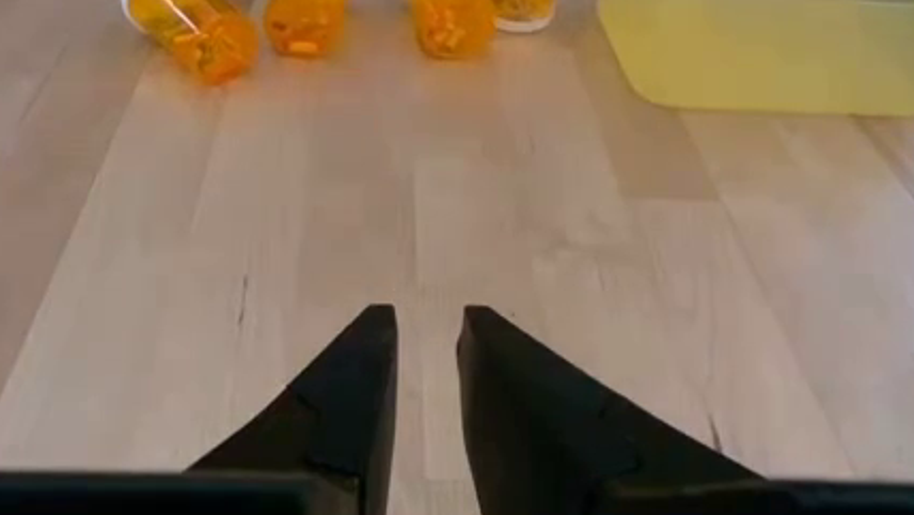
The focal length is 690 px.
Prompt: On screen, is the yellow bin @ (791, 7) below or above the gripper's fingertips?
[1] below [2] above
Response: 2

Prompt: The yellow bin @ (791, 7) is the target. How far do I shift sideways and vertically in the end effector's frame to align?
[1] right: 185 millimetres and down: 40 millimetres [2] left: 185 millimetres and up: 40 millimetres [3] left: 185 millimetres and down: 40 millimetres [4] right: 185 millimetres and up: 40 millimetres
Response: 4

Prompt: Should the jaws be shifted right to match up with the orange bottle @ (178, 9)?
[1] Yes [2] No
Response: 2

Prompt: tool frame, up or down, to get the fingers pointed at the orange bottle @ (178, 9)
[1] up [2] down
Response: 1

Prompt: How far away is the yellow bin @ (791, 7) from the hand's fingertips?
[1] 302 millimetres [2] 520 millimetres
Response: 1

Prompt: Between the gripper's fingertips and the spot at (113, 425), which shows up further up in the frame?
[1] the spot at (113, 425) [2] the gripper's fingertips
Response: 2

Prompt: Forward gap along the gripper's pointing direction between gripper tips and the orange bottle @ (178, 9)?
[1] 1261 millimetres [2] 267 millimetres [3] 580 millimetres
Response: 2

